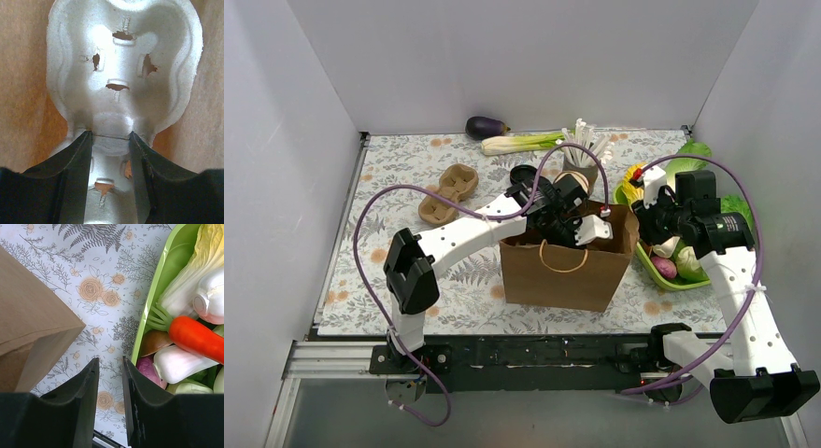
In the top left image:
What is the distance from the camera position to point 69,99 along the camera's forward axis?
0.467 ft

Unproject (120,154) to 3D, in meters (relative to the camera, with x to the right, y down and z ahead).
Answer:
(0.007, 0.035, 0.147)

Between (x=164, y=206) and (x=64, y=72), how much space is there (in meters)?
0.111

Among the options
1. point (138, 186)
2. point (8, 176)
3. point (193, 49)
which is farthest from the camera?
point (193, 49)

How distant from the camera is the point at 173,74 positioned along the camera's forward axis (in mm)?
131

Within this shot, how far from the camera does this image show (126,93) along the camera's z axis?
0.142m

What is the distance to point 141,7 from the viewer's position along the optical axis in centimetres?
11.7

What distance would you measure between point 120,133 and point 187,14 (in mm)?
93

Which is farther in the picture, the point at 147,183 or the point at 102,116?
the point at 102,116

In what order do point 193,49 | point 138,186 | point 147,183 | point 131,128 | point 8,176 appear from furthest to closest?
point 131,128
point 193,49
point 138,186
point 147,183
point 8,176

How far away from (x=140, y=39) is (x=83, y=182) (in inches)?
3.99

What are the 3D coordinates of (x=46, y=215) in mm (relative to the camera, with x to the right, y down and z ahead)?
(-20, 32, 56)

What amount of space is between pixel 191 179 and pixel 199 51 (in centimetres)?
10.6

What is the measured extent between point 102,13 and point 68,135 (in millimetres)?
93

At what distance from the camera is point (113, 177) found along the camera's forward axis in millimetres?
157

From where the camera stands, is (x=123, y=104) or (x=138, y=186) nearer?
(x=138, y=186)

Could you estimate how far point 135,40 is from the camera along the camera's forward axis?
13.0 cm

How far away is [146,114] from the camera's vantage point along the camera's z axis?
0.470ft

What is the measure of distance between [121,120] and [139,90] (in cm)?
2.7

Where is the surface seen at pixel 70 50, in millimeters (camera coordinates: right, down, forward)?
(-30, -44, 132)

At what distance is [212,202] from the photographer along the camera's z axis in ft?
0.108

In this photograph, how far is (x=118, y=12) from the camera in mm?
120
